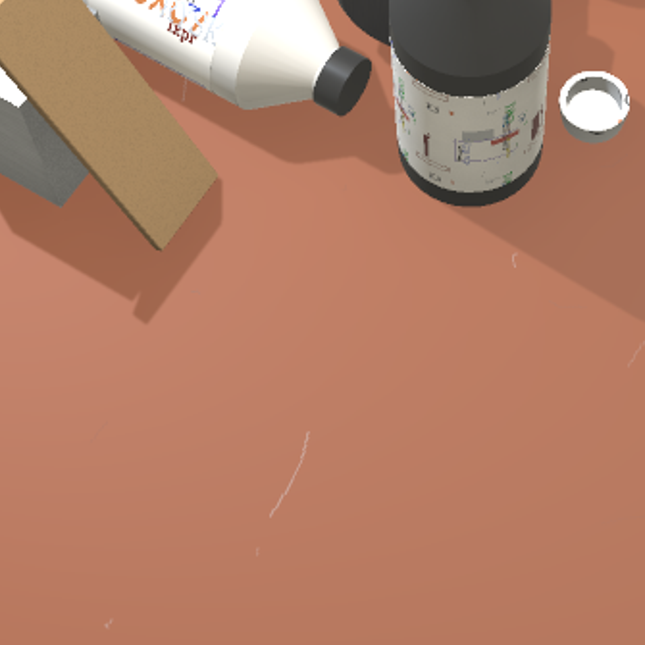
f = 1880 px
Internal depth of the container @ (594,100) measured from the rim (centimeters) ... 1.1
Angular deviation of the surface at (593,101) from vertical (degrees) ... 88
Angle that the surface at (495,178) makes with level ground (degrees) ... 90
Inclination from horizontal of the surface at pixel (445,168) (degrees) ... 90
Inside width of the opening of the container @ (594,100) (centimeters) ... 2.7
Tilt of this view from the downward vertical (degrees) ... 24
